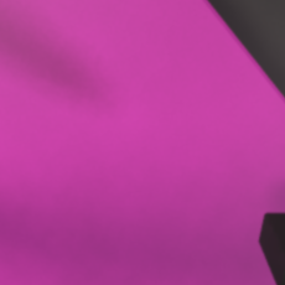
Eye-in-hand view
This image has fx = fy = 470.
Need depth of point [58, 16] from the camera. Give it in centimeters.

12 centimeters.

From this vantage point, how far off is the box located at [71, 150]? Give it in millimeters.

136 millimeters.

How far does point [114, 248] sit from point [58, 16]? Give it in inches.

3 inches.

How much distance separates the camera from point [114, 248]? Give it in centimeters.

15 centimeters.

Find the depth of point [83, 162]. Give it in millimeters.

138 millimeters.

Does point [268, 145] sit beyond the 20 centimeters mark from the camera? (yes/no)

No.

